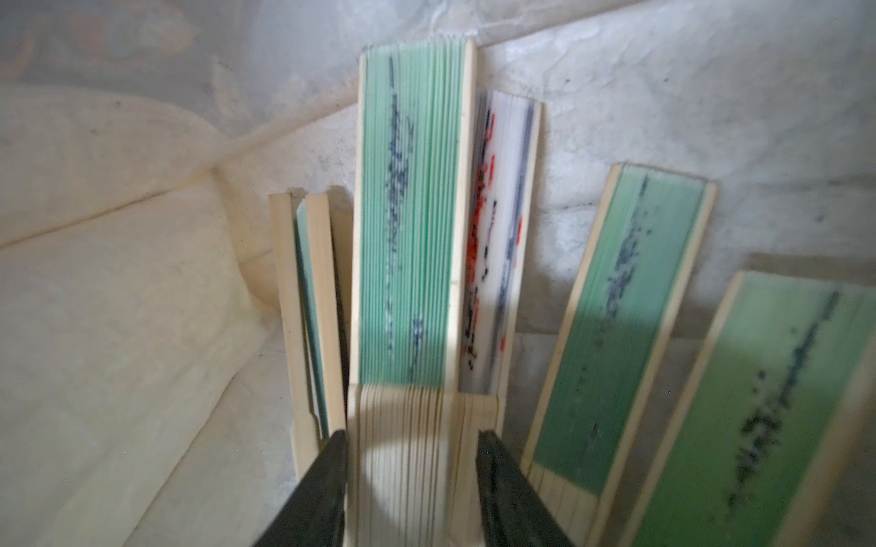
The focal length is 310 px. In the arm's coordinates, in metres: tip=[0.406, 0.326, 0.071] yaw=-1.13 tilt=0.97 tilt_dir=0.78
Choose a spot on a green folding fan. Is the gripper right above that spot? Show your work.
Green folding fan: at (409, 227)
Going straight down, the gripper lands at: (425, 448)
Offset right in the image ≈ 0.008 m (measured parallel to the ground, though from here the point appears left of the landing spot)
Offset up in the image ≈ 0.057 m
Image right, in the arm's axes = (cos(yaw), sin(yaw)) = (cos(-1.13), sin(-1.13)) = (0.427, -0.904)
Image up, in the arm's axes = (-sin(yaw), cos(yaw)) = (0.904, 0.427)
Move = offset right × image right + offset up × image up = 0.008 × (0.427, -0.904) + 0.057 × (0.904, 0.427) = (0.055, 0.017) m
New position = tip + move = (0.406, 0.326) + (0.055, 0.017) = (0.461, 0.343) m
Length of the move = √(0.055² + 0.017²) = 0.058 m
Lined up (within 0.02 m)? 0.058 ≥ 0.02, so no
